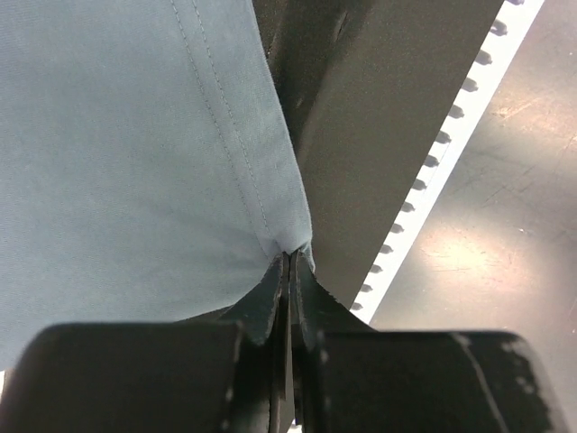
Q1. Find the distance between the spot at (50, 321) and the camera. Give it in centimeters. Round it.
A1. 16 centimeters

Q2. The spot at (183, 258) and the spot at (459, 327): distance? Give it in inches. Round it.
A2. 6 inches

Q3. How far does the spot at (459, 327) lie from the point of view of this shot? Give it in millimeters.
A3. 187 millimeters

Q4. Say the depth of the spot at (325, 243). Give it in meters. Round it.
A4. 0.16 meters

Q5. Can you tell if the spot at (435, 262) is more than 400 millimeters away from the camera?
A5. no

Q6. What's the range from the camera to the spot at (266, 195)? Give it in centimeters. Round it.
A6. 15 centimeters

